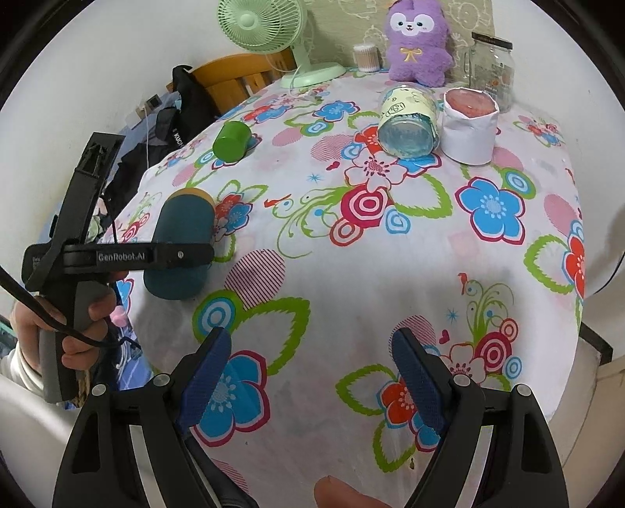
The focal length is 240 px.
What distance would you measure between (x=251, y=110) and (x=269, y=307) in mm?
468

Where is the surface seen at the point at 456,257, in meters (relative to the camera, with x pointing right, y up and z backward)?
(0.114, 0.008, -0.165)

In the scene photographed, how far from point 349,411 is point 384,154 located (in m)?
0.254

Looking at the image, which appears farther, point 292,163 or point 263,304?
point 292,163

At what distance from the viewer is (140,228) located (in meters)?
0.325

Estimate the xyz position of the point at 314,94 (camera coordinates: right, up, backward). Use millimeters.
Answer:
(6, 346, -393)

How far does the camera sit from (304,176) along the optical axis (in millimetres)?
258

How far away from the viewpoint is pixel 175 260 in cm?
16.3

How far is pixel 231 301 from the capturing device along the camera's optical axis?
7.97 inches

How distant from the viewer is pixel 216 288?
214 millimetres

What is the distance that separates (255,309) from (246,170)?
0.203m

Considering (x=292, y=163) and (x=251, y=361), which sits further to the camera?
(x=292, y=163)

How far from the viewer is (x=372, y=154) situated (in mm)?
250

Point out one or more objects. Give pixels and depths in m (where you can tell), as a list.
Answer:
- cream printed jar [406, 121]: 0.189 m
- wooden chair [234, 78]: 0.685 m
- purple plush [416, 42]
- white paper-wrapped cup [468, 125]: 0.163 m

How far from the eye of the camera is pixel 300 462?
124 mm

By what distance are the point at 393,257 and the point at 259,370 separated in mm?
134

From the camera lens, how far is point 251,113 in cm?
43.0

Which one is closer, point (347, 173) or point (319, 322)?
point (319, 322)
